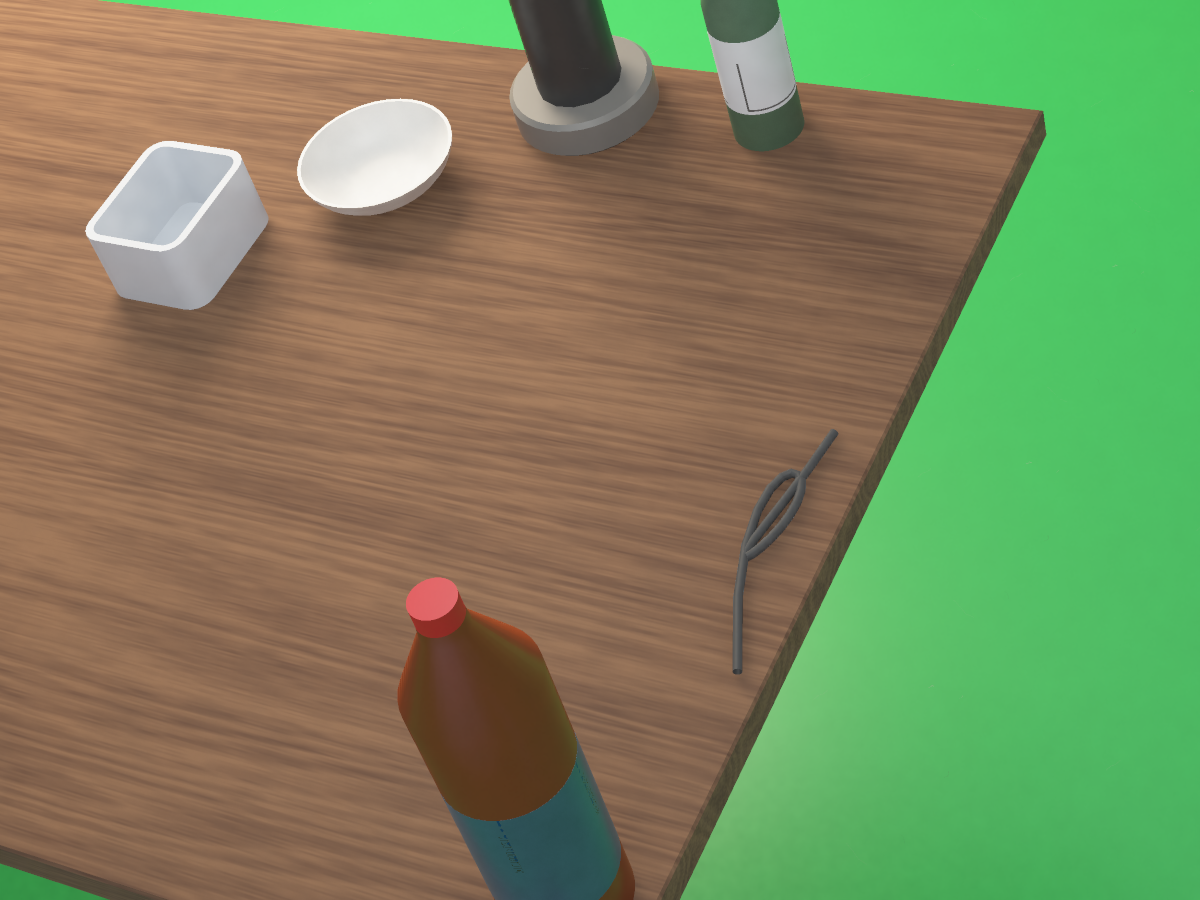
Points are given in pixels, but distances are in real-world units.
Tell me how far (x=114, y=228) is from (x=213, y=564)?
0.38 metres

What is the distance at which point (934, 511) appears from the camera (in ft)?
8.21

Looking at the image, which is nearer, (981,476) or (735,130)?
(735,130)

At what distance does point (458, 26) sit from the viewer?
3.27 m

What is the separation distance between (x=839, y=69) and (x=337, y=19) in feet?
2.49

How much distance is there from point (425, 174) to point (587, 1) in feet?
0.70

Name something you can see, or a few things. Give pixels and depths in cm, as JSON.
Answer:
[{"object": "bottle", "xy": [506, 755], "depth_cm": 135.4}, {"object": "bowl", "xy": [376, 157], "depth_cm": 208.3}]

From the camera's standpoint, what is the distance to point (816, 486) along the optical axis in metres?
1.72

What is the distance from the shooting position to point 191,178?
2077 mm

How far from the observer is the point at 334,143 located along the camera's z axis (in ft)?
6.83

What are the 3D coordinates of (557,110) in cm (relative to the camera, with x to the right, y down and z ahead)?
(-3.6, -28.7, 201.7)

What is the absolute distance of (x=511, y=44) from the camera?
3.21 meters

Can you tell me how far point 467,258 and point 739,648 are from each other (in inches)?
19.55

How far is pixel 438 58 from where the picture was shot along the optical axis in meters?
2.16

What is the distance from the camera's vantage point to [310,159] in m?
2.06

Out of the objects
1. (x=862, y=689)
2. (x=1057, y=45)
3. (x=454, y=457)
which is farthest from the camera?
(x=1057, y=45)

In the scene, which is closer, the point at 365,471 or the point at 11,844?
the point at 11,844

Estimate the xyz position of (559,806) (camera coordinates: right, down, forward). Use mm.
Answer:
(-24, 210, 1407)
